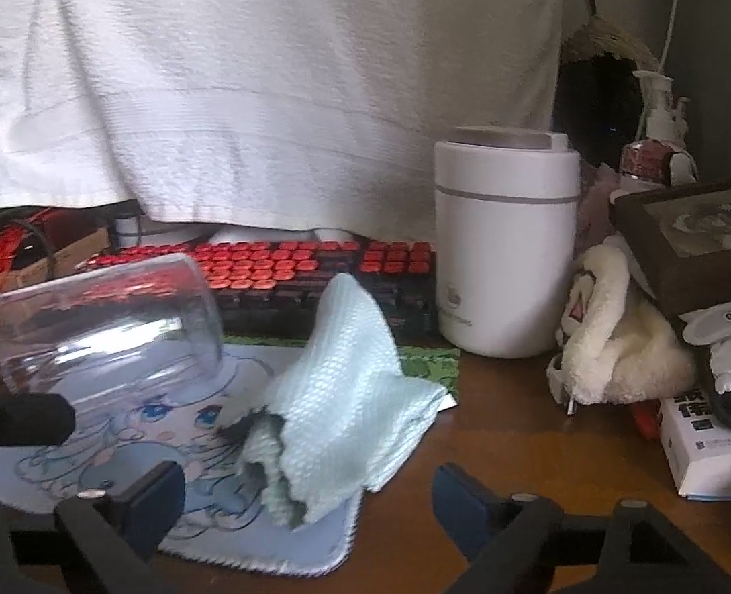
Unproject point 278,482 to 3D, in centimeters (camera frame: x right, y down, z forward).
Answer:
(-3.1, 6.7, 16.9)

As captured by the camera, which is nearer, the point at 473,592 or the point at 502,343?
the point at 473,592

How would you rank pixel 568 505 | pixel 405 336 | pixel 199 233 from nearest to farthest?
1. pixel 568 505
2. pixel 405 336
3. pixel 199 233

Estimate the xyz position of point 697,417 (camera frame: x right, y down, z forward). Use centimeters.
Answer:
(16.5, 5.3, 20.1)

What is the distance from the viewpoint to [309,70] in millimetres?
422

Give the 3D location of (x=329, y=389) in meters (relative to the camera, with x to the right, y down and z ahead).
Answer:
(-0.014, 0.037, 0.197)

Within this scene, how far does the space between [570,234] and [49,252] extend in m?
0.447

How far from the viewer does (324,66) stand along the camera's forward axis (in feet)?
1.385

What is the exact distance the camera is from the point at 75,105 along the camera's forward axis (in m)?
0.426

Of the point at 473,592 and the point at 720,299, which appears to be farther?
the point at 720,299

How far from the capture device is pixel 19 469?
0.203 m

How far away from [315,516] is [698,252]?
0.247 m

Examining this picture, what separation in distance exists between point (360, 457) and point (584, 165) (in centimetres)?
44.3

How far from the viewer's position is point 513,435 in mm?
238

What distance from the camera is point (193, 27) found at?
388mm

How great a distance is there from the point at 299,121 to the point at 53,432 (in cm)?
37.0

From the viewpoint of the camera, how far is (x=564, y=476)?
0.208 m

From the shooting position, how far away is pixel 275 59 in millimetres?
414

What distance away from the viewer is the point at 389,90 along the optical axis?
1.399 ft

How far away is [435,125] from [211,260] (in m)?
0.234

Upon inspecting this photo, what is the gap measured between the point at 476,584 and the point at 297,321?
287 millimetres

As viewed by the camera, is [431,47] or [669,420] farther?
[431,47]

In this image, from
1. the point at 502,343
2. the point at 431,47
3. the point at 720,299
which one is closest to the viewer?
the point at 720,299
